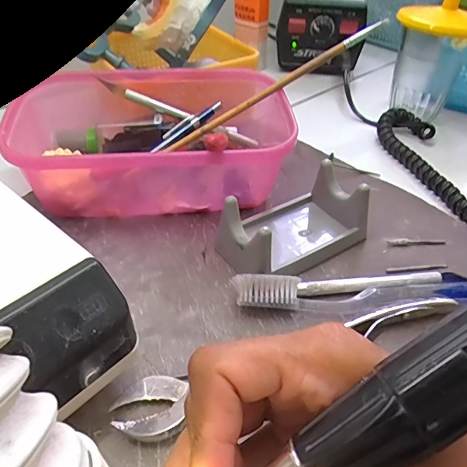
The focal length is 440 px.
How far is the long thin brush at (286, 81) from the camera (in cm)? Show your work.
Edges: (166, 152), (389, 19)
Actual size parallel to the image plane: about 19.4 cm
Apparent size = sqrt((389 - 166)^2 + (152 - 19)^2) = 260 px
Depth = focal length * actual size / apparent size = 440 * 19.4 / 260 = 32.8 cm
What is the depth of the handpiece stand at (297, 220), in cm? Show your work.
Edges: (214, 247), (369, 188)
Actual size parallel to the image plane: about 11.1 cm
Apparent size = sqrt((369 - 214)^2 + (247 - 188)^2) = 166 px
Depth = focal length * actual size / apparent size = 440 * 11.1 / 166 = 29.4 cm
